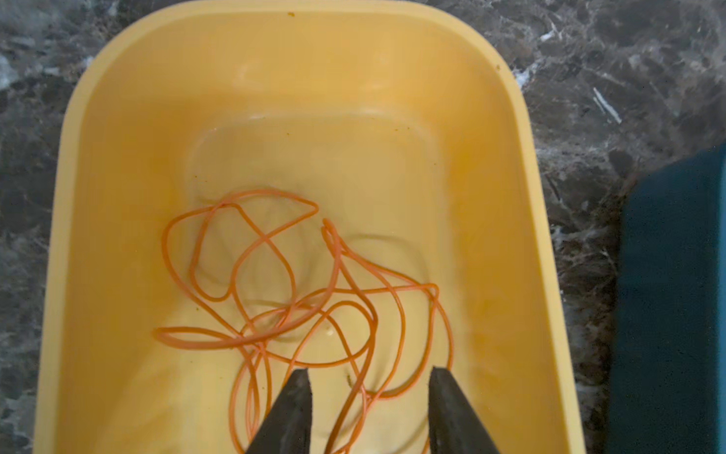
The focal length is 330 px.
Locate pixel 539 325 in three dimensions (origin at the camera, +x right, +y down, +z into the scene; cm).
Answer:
(6.4, 3.3, 12.1)

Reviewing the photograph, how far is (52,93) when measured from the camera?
173 millimetres

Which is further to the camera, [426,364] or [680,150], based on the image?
[680,150]

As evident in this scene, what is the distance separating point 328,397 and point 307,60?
0.15 meters

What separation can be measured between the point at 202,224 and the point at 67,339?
7.1 centimetres

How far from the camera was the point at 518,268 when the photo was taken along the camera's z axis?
0.425 feet

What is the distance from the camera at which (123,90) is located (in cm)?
11.9

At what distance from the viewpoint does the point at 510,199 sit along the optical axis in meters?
0.13

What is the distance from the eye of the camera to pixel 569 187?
0.19 m

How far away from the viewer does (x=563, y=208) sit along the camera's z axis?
0.626 ft

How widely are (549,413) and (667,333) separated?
0.07 meters

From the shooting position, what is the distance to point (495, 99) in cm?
13.0

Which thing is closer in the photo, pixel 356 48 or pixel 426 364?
pixel 356 48

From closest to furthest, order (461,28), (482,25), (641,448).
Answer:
(461,28), (641,448), (482,25)

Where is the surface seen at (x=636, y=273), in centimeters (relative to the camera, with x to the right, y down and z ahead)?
(13.9, 2.1, 16.7)

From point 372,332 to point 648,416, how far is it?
0.409 feet

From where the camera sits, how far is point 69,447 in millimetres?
104

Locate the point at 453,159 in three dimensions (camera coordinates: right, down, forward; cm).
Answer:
(4.7, -3.3, 17.1)

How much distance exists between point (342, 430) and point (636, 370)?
0.14 meters

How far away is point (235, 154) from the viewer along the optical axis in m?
0.17

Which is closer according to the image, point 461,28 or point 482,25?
point 461,28

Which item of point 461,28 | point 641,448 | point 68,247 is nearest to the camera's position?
point 68,247

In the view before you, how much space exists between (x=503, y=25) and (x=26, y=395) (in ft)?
1.02
